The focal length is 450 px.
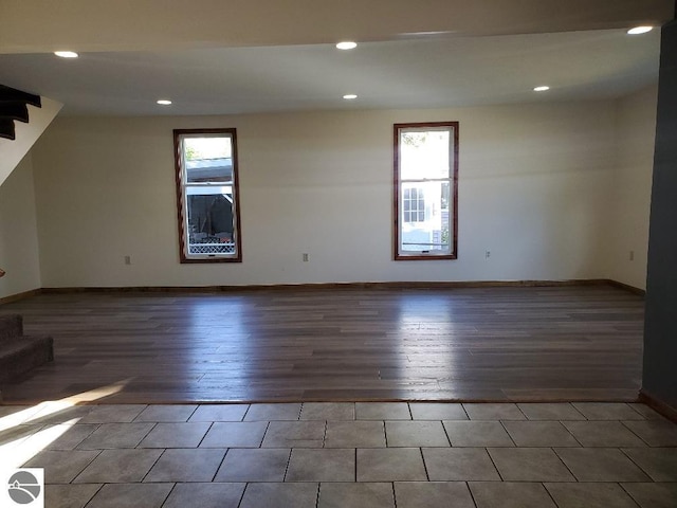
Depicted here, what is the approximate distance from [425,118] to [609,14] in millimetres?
3905

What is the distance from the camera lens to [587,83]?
495 centimetres

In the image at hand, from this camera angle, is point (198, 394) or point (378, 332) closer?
point (198, 394)

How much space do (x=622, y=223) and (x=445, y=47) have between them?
397cm

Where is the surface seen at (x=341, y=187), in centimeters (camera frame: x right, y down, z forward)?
(4, -93, 629)

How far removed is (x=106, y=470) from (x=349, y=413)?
1240 mm

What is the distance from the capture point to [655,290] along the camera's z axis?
250 centimetres

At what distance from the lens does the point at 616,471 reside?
198 cm

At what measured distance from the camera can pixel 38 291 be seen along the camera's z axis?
251 inches

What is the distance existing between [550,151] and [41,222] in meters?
7.20

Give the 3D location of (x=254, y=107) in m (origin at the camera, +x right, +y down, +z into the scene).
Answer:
(-1.08, -1.87, 5.72)

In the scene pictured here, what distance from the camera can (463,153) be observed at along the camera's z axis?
6180mm

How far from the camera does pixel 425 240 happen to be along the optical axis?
6426 mm

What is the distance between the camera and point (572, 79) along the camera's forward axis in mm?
4777

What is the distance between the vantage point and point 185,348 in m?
3.85

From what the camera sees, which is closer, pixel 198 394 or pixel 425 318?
pixel 198 394

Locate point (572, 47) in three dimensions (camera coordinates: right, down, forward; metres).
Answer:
(1.93, -1.70, 3.68)

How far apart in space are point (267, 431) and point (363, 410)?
0.56 meters

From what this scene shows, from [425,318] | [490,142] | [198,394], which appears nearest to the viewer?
[198,394]

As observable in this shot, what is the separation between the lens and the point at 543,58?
3973 millimetres

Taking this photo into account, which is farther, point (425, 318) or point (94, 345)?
point (425, 318)

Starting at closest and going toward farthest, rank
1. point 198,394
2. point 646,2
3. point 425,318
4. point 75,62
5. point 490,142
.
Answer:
point 646,2 < point 198,394 < point 75,62 < point 425,318 < point 490,142

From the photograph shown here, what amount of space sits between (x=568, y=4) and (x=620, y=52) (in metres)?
2.08
